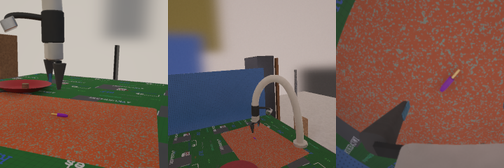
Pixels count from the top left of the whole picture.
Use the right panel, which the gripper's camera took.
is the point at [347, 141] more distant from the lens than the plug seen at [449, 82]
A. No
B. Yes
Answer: B.
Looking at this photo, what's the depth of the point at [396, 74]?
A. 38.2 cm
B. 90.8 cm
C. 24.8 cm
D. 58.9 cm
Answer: C.
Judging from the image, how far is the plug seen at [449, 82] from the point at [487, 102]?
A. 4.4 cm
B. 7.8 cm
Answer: B.
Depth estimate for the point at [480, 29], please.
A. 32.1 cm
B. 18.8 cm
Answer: B.
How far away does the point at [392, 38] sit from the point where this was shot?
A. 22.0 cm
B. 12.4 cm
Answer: A.
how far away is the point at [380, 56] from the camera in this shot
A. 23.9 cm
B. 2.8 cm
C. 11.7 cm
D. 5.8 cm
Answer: A.
